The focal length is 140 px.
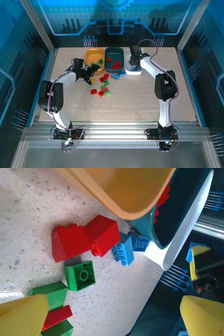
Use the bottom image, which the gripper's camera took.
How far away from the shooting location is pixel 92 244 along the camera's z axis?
6.12 inches

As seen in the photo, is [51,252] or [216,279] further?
[216,279]

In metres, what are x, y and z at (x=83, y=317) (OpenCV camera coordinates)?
(-0.056, 0.132, 0.271)

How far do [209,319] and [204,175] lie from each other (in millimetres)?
304

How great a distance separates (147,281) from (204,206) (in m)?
0.41

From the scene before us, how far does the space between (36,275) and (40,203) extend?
0.253ft

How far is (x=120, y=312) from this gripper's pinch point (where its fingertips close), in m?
0.40

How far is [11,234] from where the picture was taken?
113 millimetres

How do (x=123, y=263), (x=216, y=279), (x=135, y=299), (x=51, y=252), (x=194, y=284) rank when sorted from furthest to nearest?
(x=135, y=299) > (x=194, y=284) > (x=216, y=279) > (x=123, y=263) > (x=51, y=252)

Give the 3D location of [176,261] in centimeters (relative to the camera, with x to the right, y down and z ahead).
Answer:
(36.4, 5.6, 76.9)

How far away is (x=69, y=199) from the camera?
0.14 m

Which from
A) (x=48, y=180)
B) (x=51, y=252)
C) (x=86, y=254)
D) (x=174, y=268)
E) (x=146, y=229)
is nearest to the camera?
(x=48, y=180)

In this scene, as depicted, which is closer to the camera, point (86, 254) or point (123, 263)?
point (86, 254)

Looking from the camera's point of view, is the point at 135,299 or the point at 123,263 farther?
the point at 135,299

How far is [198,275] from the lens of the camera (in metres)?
0.28

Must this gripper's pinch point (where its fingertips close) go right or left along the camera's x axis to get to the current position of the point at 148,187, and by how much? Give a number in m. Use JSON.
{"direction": "right", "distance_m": 0.035}

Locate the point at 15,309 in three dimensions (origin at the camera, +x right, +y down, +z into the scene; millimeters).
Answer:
(-49, 30, 69)

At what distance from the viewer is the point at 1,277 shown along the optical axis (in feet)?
0.40

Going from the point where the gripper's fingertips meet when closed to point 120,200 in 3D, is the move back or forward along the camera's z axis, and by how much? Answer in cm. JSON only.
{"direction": "forward", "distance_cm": 3.8}

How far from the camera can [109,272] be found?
0.898 ft

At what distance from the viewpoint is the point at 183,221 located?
1.377 feet

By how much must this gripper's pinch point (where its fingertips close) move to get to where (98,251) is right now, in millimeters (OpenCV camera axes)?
(-17, -35, 71)

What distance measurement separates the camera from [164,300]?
0.75 m

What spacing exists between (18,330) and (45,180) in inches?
4.40

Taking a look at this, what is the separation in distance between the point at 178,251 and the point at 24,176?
0.41 meters

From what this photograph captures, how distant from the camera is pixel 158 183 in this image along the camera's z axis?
13.1 cm

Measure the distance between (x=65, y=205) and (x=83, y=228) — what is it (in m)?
0.03
